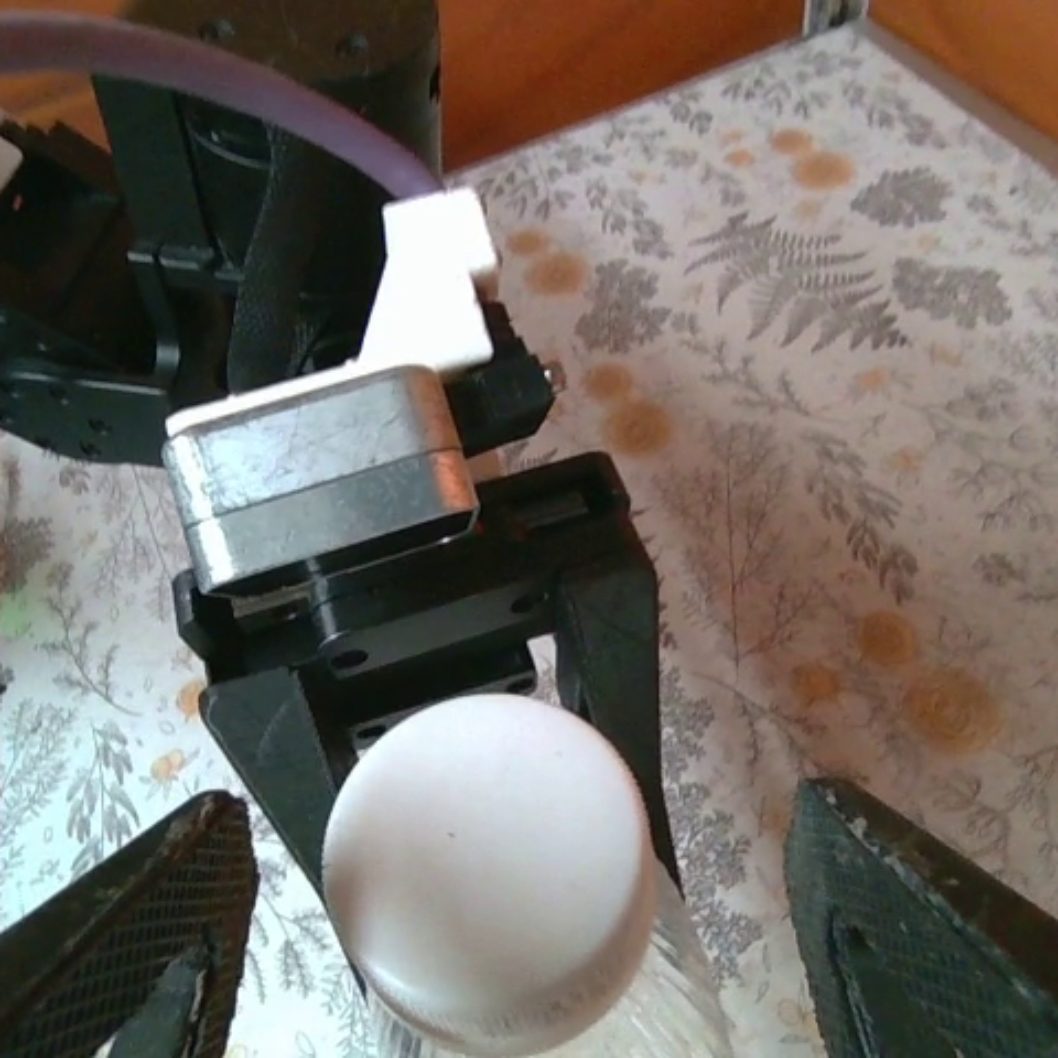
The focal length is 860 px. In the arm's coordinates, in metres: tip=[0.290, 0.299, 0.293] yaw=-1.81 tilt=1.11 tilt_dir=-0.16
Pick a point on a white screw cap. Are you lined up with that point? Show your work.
White screw cap: at (486, 851)
Going straight down, the gripper lands at: (526, 833)
Offset right in the picture ≈ -0.005 m
Offset up in the picture ≈ -0.001 m
Picture right, in the arm's axes = (cos(yaw), sin(yaw)) = (cos(-1.81), sin(-1.81)) = (-0.237, -0.972)
Picture up, in the arm's axes = (-sin(yaw), cos(yaw)) = (0.972, -0.237)
Move = offset right × picture right + offset up × picture up = -0.005 × (-0.237, -0.972) + (-0.001) × (0.972, -0.237) = (0.000, 0.005) m
New position = tip + move = (0.290, 0.299) + (0.000, 0.005) = (0.290, 0.304) m
Distance to move = √(0.000² + 0.005²) = 0.005 m
Lined up (within 0.02 m)? 0.005 < 0.02, so yes
